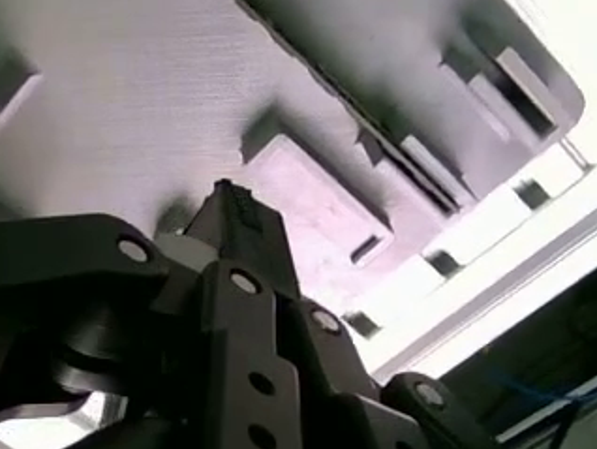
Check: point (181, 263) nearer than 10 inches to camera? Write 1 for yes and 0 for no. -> 1
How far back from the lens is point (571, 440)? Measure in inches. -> 52.9 inches, roughly.
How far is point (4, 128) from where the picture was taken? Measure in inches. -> Somewhere near 9.5 inches.
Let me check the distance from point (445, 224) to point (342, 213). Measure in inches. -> Roughly 1.3 inches.
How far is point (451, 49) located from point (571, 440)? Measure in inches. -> About 49.3 inches.
